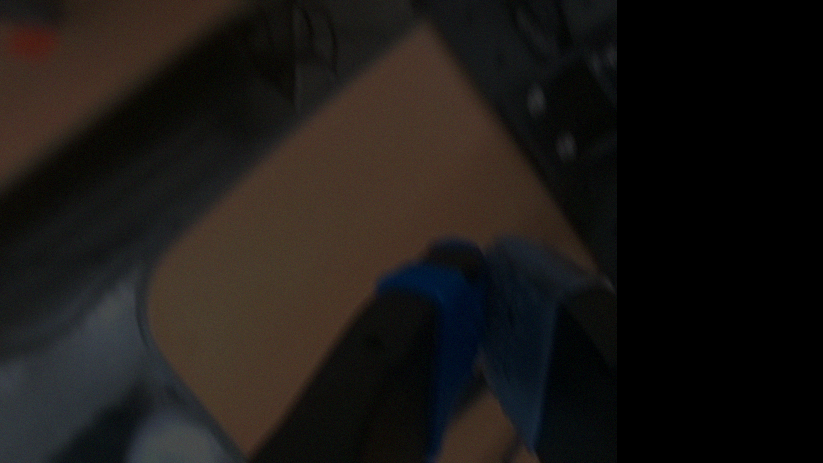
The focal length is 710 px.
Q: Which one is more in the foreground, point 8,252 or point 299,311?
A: point 299,311
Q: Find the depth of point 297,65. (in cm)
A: 95.8cm
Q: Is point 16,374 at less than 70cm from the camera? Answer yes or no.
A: no
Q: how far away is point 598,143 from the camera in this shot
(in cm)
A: 37.4cm
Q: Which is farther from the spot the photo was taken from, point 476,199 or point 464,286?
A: point 476,199
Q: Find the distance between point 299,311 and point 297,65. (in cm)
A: 60.9cm
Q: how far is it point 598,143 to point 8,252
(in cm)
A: 45.9cm
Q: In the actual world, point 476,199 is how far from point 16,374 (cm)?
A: 94.6cm
